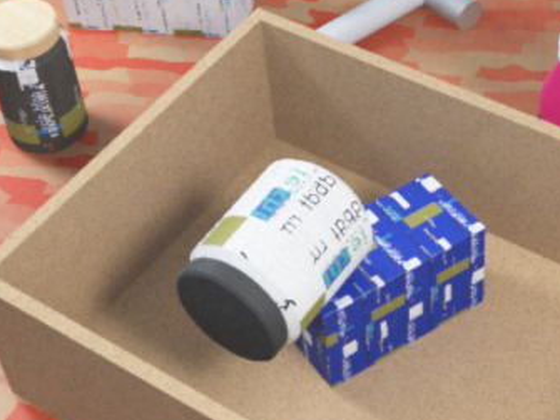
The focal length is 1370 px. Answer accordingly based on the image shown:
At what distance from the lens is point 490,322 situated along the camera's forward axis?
0.925 m

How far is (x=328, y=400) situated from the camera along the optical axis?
89.3cm

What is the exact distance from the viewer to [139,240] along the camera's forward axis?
0.964m

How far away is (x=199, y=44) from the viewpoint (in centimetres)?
115.9
